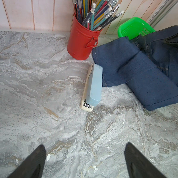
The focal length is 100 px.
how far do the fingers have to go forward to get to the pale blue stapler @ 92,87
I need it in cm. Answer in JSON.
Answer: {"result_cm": 17.8}
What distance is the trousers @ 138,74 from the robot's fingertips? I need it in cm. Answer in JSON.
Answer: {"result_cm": 30.2}
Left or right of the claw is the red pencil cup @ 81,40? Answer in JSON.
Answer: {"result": "left"}
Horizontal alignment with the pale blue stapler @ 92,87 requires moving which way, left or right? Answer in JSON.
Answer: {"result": "right"}
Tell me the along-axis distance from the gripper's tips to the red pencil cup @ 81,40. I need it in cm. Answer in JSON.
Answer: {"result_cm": 26.1}
